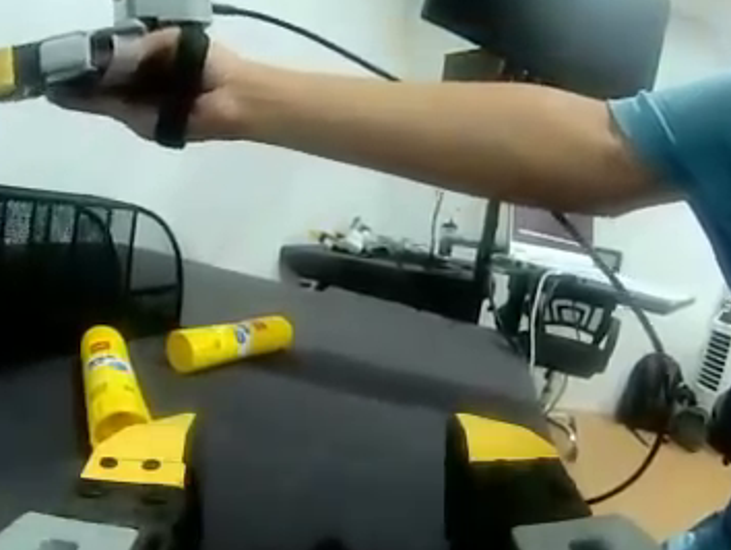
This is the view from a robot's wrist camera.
the glue stick at (112,381) or point (585,408) nearer to camera
Answer: The glue stick at (112,381)
What is the distance between the camera and point (397,25) in centimetres? A rough figure will do. Don't use digits.
Answer: Two hundred eighteen centimetres
Quick one: point (135,455) or point (122,127), which is farther out from the camera?
Answer: Point (122,127)
Depth estimate for point (343,232), please. [centimetres] A rough figure will do. Don't use digits.
Answer: One hundred ninety-seven centimetres
